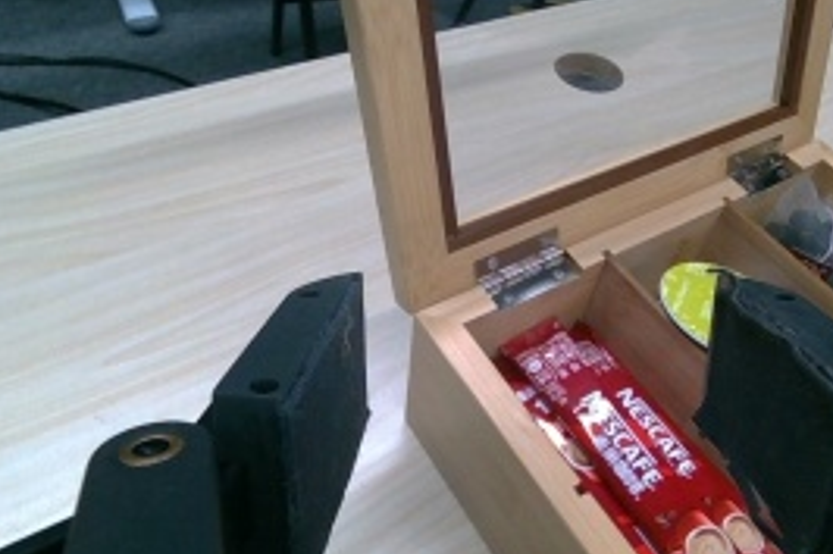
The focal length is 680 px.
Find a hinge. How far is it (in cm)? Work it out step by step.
Location: (530, 267)
Edge pixels: (515, 245), (536, 294)
Size in the image = √((536 - 515)² + (294 - 245)²) = 53 px
Physical size ≈ 2.0 cm
Depth = focal length × physical size / size in the image = 680 × 2.0 / 53 = 25.7 cm
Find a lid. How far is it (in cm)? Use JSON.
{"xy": [612, 89], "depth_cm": 26.0}
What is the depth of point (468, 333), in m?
0.230
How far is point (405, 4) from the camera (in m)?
0.188
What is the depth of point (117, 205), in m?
0.346
